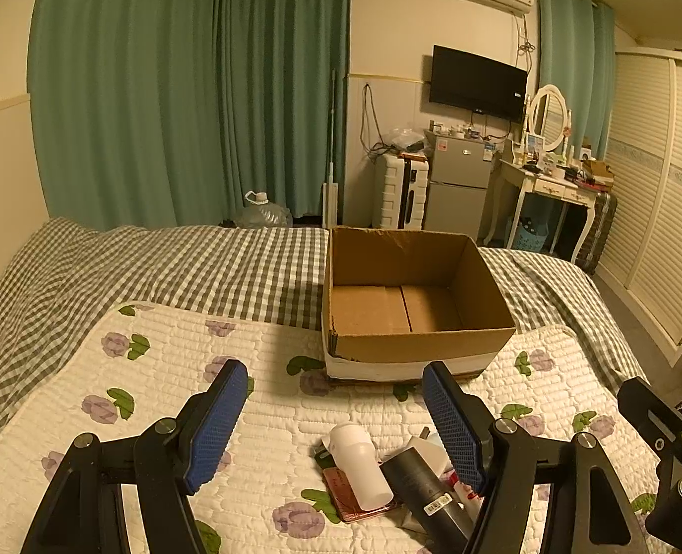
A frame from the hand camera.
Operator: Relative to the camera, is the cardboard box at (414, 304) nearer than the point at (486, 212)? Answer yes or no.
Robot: yes
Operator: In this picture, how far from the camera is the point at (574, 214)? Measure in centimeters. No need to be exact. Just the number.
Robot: 188
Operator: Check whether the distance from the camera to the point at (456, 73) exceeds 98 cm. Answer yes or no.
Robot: yes
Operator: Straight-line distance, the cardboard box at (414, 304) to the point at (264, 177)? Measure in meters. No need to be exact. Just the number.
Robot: 2.06
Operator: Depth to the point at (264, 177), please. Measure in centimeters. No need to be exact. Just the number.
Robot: 222
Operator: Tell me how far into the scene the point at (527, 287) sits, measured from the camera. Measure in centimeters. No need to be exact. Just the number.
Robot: 52
